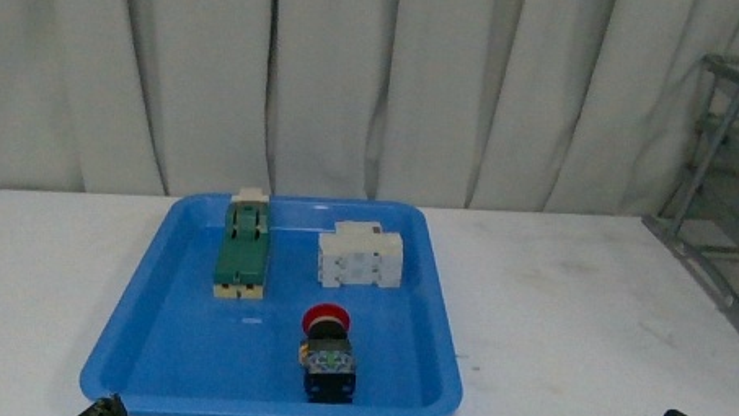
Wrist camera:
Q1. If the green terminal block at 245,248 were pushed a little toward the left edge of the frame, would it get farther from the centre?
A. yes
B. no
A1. A

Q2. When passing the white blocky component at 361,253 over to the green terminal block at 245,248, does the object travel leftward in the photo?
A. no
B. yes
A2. B

